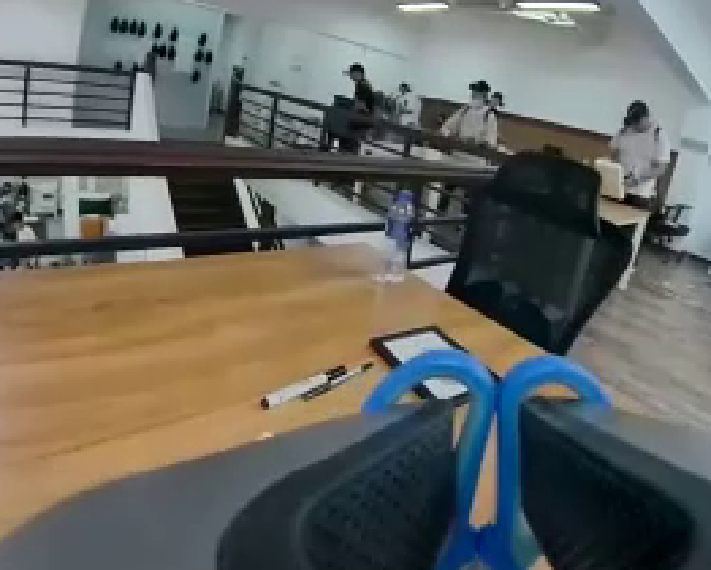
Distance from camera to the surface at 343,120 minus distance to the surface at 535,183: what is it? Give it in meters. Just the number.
3.07
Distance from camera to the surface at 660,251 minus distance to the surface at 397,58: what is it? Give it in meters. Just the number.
-1.23
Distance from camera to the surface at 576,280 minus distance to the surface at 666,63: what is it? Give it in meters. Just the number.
-1.73
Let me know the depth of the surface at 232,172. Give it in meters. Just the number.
1.03
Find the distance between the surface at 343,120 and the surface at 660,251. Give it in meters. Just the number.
4.42
